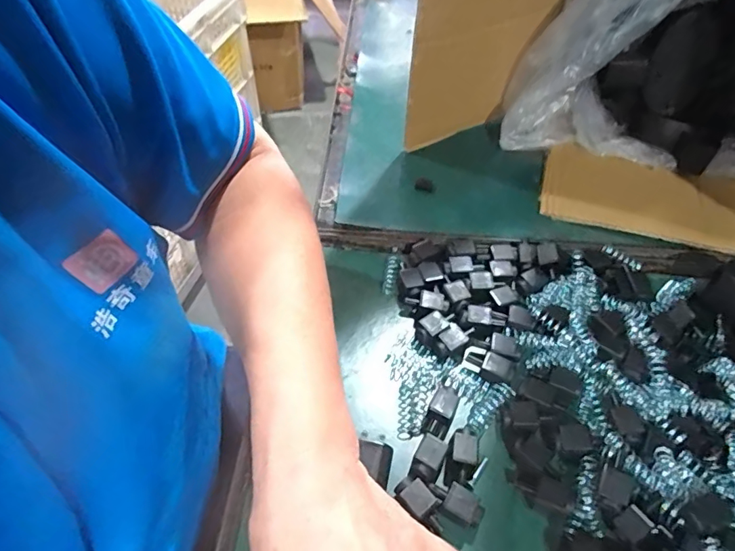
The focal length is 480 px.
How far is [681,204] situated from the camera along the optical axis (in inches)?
19.91

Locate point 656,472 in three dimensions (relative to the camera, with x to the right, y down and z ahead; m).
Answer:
(0.197, 0.134, 0.320)

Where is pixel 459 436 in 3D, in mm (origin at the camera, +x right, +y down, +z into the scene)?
(64, 111, 332)

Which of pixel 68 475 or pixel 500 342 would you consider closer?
pixel 68 475

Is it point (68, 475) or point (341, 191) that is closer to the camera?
point (68, 475)

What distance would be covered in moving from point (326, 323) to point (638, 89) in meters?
0.48

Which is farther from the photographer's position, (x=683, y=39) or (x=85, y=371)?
(x=683, y=39)

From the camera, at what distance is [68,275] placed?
9.04 inches

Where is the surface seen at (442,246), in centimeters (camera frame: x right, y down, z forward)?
(7.1, -2.8, 45.2)

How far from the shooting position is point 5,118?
18.8 cm

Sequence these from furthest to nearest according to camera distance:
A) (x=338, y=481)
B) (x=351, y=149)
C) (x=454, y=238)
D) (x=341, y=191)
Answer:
(x=351, y=149) → (x=341, y=191) → (x=454, y=238) → (x=338, y=481)

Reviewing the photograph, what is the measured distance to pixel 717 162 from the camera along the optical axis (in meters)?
0.55

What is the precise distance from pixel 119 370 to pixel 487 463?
244mm

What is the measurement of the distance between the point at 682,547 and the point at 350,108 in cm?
54.8

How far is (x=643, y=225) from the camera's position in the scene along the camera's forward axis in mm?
483

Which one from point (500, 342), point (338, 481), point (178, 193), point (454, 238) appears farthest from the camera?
point (454, 238)

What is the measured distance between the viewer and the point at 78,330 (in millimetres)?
238

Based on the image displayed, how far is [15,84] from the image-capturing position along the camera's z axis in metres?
0.20

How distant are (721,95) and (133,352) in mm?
627

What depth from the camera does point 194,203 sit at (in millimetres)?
298

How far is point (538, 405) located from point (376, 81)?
485 mm

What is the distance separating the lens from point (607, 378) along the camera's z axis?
14.63 inches

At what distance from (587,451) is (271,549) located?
0.745 feet
